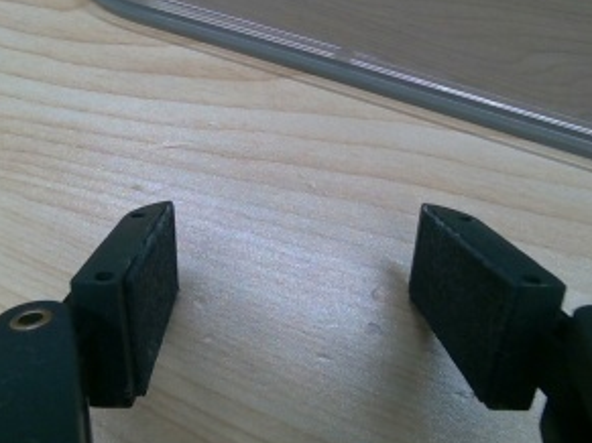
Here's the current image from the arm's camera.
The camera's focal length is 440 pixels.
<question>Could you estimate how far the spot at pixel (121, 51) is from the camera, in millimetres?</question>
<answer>142 millimetres</answer>
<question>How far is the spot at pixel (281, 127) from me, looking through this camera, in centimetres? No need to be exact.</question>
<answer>13 centimetres</answer>
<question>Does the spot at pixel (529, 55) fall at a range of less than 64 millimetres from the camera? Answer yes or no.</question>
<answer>no</answer>
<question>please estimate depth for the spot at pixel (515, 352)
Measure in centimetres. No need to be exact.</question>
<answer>7 centimetres</answer>
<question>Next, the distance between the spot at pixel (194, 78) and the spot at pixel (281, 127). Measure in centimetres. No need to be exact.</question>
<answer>3 centimetres</answer>
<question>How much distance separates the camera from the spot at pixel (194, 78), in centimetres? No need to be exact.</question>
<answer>14 centimetres</answer>
